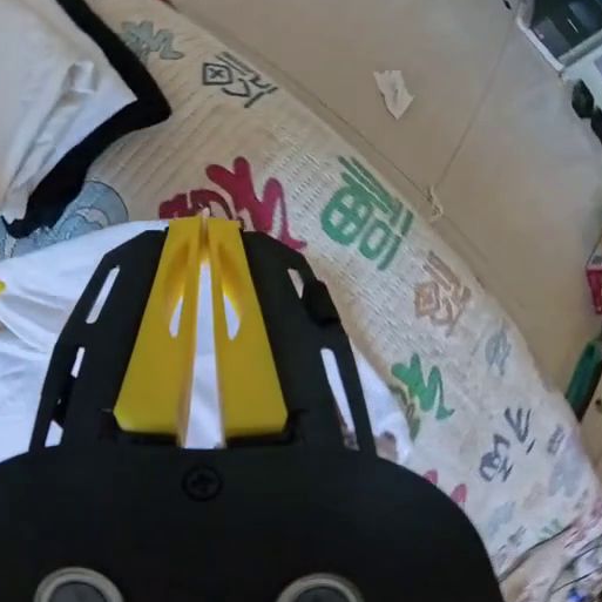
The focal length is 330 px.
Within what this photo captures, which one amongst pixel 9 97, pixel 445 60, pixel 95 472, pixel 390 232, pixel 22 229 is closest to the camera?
pixel 95 472

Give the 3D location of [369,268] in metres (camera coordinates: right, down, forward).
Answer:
(0.072, -0.032, 0.350)

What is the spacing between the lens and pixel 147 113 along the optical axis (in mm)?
233

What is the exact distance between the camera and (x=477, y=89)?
99.6 cm

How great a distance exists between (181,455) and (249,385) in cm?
2.2

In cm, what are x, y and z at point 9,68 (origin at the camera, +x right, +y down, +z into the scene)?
(-20.9, -16.8, 13.4)

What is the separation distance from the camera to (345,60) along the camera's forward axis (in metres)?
0.839

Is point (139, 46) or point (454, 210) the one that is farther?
point (454, 210)

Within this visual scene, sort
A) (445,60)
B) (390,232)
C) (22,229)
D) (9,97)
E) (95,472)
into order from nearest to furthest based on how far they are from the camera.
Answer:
(95,472) → (9,97) → (22,229) → (390,232) → (445,60)

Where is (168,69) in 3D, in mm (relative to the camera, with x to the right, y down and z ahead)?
(-124, -233, 258)

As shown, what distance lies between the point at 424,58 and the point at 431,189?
0.478 meters

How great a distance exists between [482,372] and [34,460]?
47.3 cm

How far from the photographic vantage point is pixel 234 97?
287mm

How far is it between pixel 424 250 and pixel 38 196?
406 mm

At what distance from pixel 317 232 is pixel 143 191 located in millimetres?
176

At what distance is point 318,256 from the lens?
329mm

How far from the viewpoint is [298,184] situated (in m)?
0.316

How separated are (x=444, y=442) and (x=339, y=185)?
333 millimetres

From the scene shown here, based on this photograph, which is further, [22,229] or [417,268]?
[417,268]

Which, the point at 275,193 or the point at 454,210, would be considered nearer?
the point at 275,193

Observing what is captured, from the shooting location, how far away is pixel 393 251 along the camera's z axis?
35.9 cm

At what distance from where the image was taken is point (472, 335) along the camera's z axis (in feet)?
1.332

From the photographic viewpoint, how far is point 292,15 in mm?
781
